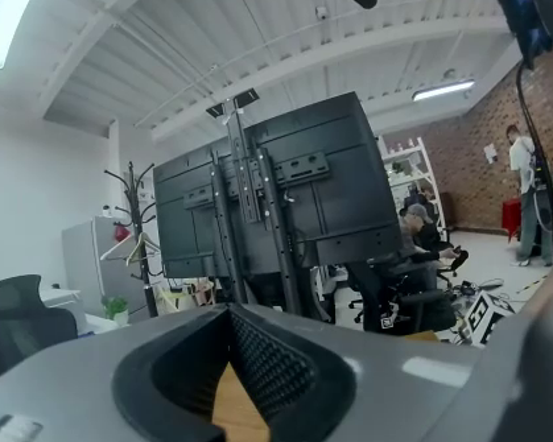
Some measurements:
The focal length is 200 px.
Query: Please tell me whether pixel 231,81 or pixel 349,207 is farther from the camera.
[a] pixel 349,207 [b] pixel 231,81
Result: b
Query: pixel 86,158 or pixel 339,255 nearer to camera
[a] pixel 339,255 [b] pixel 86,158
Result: a
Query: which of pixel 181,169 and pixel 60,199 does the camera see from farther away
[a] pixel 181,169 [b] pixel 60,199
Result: b
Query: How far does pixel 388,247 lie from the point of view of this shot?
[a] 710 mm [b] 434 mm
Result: a
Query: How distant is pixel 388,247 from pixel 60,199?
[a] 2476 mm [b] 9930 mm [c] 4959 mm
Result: a
